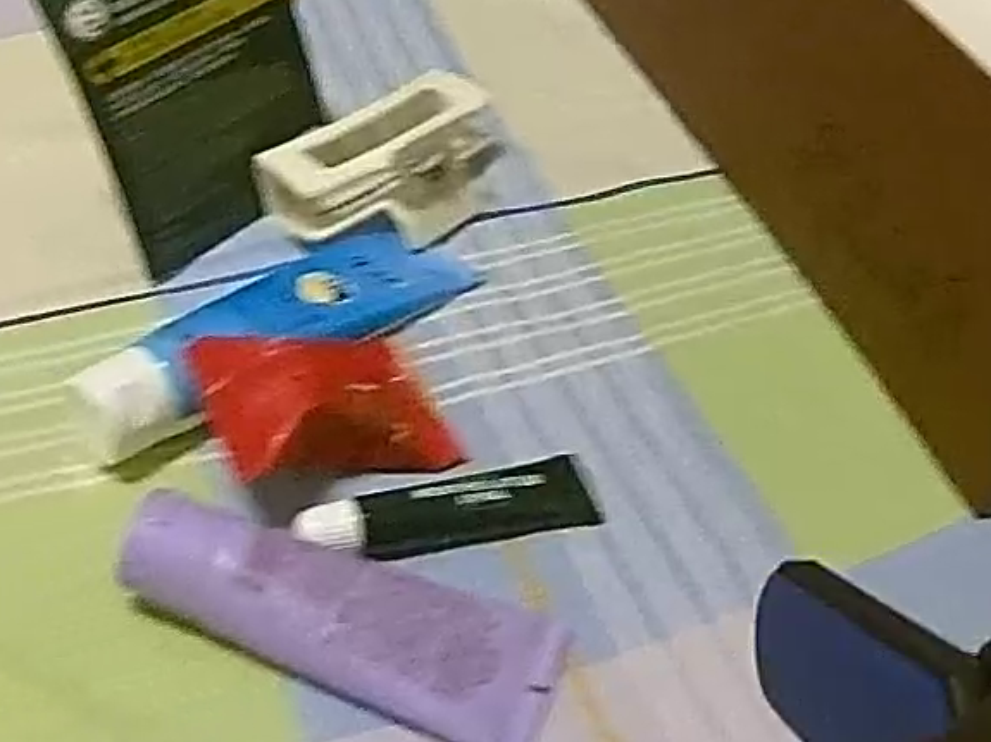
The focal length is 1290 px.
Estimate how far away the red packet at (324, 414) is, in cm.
35.5
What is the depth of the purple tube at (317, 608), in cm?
31.7
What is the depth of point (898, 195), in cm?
35.2
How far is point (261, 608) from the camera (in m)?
0.300
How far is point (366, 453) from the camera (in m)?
0.354
